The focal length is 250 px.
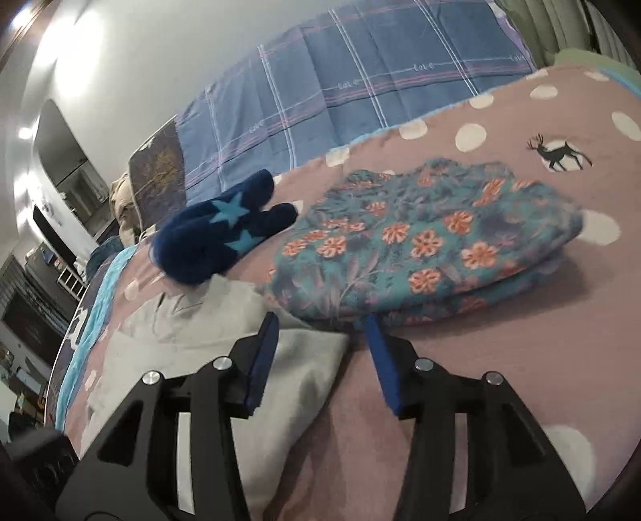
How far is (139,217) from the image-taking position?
107.3 centimetres

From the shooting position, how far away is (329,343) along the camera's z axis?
0.466 feet

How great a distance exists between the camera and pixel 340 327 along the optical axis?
0.481 ft

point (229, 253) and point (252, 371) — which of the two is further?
point (229, 253)

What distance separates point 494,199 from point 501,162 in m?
0.208

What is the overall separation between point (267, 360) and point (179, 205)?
1101mm

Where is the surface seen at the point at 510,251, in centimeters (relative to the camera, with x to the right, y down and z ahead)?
(9.2, -0.1, 9.3)

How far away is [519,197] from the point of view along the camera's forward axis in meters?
0.101

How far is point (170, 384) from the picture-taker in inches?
2.53

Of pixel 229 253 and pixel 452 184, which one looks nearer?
pixel 452 184

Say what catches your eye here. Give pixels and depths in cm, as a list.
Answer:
- pink dotted blanket [500,361]: 8.6 cm

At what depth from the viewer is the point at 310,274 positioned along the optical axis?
0.161m

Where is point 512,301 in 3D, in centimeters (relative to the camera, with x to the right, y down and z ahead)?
(10.2, 2.6, 10.0)

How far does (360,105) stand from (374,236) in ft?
2.097

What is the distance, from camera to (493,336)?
0.316 feet

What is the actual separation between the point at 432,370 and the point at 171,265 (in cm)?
29.7

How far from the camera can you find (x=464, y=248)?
4.46 inches
